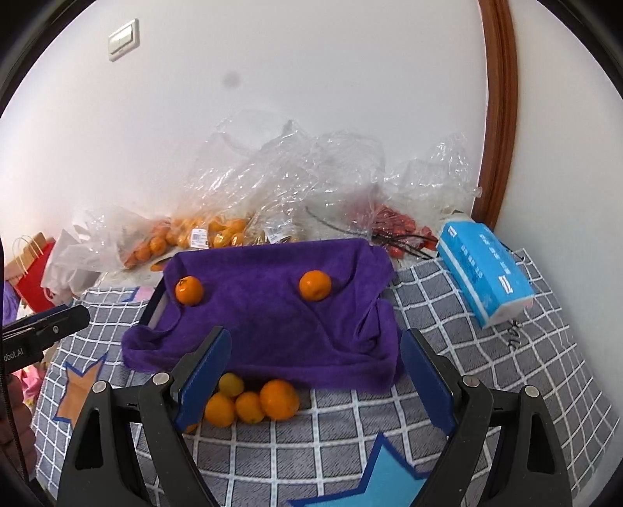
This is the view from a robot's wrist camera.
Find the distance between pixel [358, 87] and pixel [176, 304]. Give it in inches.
19.0 inches
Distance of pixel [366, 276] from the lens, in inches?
12.3 inches
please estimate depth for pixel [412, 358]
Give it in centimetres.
9.2 centimetres
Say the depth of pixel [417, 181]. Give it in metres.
0.399 metres
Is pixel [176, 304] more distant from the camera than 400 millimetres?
Nope
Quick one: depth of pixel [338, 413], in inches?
8.1 inches
